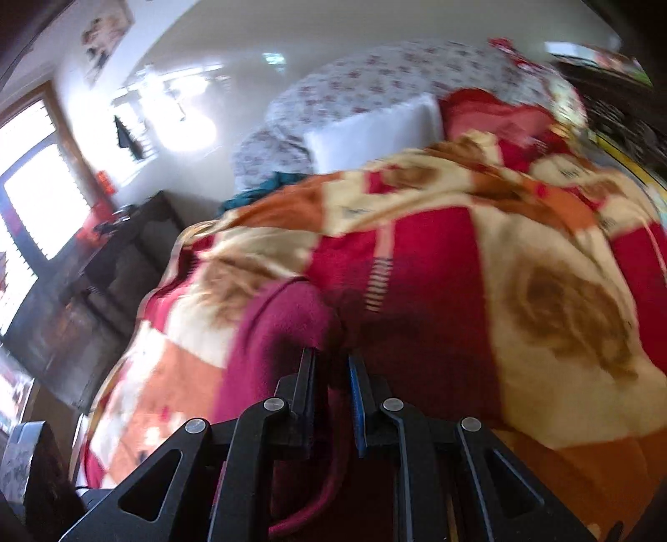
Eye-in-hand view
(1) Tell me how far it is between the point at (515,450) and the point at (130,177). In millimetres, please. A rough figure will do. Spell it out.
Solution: two thousand three hundred ninety-three millimetres
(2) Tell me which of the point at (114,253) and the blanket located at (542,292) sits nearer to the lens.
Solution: the blanket located at (542,292)
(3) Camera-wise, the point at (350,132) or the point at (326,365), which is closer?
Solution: the point at (326,365)
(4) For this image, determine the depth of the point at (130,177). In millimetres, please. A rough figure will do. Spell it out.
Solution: one thousand four hundred fifty-one millimetres
